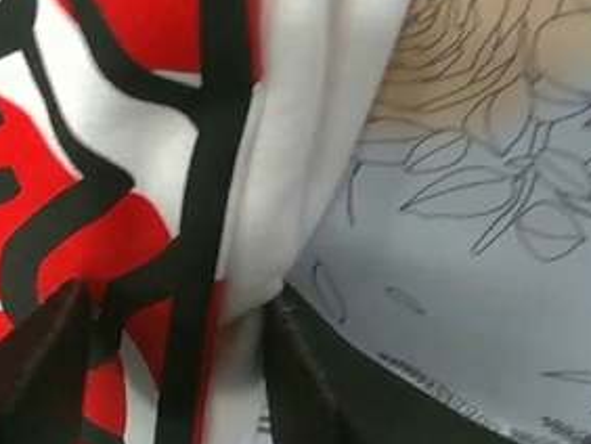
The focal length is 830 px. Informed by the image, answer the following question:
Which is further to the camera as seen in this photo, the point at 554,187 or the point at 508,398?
the point at 508,398

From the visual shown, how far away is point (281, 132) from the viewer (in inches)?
4.46

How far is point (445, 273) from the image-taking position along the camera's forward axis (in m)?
0.14

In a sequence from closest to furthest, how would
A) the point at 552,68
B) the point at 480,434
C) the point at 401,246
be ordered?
1. the point at 480,434
2. the point at 552,68
3. the point at 401,246

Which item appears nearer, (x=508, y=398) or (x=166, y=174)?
(x=166, y=174)

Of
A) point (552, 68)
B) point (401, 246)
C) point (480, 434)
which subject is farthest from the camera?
point (401, 246)

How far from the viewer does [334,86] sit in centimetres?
11.5

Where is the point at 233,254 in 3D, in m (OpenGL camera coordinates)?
(-0.010, -0.005, -0.125)

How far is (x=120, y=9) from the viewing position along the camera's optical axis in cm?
10.8

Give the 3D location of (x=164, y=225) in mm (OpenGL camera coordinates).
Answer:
(-20, 0, -125)

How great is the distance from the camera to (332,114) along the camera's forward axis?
0.12 meters

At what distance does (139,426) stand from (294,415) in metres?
0.06

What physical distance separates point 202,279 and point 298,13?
0.05m

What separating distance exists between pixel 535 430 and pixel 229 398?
0.05 meters

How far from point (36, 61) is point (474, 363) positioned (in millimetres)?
86

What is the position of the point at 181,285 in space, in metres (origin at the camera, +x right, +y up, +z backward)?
(-0.018, -0.010, -0.130)

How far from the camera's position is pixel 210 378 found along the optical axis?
14.2cm

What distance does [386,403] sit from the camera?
0.09 m

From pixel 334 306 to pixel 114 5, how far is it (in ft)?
0.22

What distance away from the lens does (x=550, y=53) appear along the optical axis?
0.364 ft

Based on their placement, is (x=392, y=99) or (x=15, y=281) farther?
(x=15, y=281)

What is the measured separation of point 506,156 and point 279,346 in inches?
1.66

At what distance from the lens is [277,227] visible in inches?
4.85
